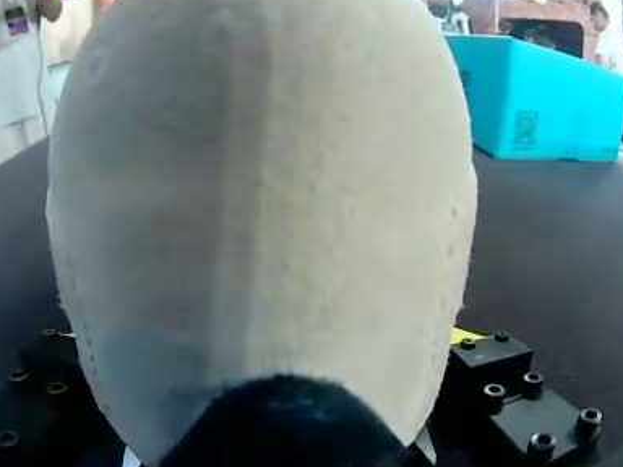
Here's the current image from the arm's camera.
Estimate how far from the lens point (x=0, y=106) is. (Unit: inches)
24.0 inches, roughly.

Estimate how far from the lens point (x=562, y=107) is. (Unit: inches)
12.8 inches, roughly.

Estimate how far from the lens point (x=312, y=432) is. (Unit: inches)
1.7 inches, roughly.

